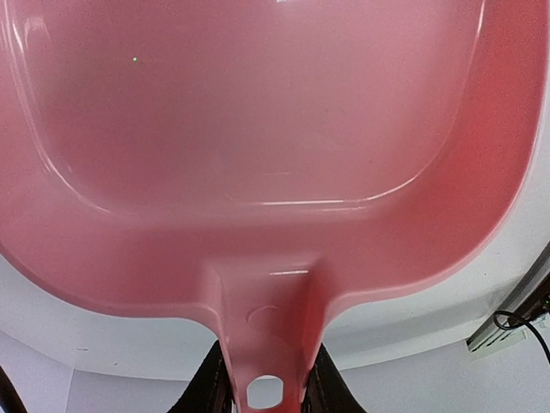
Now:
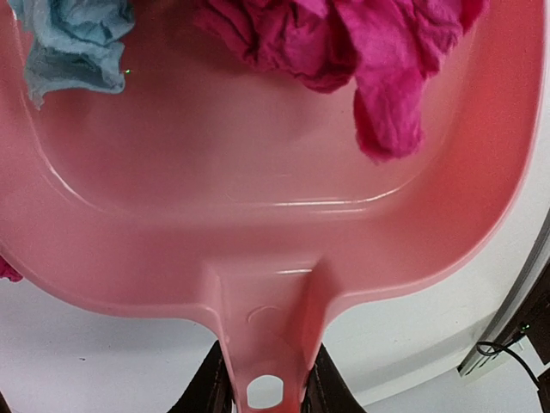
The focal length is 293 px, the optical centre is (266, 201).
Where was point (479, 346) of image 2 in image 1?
[496, 316]
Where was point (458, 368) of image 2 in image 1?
[467, 341]
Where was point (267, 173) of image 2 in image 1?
moved
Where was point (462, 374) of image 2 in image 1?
[470, 349]
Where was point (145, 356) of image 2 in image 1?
hidden
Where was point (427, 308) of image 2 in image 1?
hidden
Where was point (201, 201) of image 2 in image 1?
moved
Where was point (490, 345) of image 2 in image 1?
[508, 317]
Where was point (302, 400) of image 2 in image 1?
on the gripper
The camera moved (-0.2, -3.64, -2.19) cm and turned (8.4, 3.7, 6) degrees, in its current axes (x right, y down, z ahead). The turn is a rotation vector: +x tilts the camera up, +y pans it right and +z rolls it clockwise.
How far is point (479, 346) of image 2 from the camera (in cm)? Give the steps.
Match in image 1: (496, 316)
Lens distortion: too large to triangulate
Estimated depth ≈ 26.6 cm
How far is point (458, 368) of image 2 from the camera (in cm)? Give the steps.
Match in image 1: (467, 341)
Lens distortion: too large to triangulate
Estimated depth ≈ 34.1 cm
